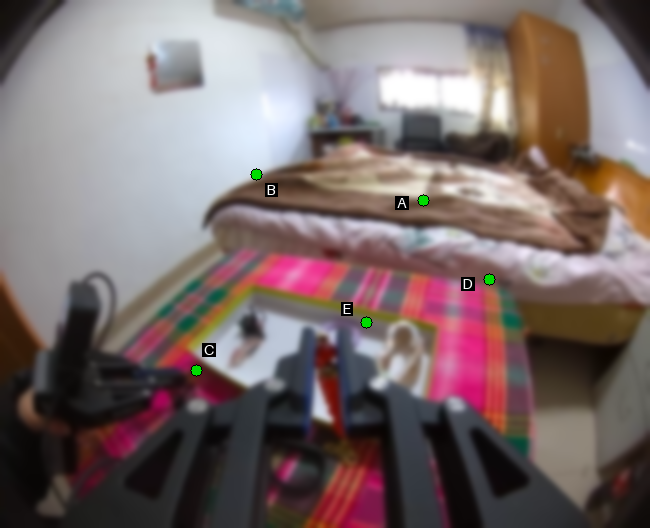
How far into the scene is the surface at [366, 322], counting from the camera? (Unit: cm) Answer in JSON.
{"result_cm": 32}
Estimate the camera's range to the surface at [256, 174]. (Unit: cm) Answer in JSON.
{"result_cm": 190}
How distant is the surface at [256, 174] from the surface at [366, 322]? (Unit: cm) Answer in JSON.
{"result_cm": 191}
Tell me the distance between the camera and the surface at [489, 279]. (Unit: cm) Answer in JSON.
{"result_cm": 54}
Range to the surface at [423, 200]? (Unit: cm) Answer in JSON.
{"result_cm": 83}
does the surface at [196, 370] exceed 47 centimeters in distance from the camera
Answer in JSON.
{"result": false}
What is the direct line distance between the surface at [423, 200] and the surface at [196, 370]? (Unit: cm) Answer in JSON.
{"result_cm": 85}
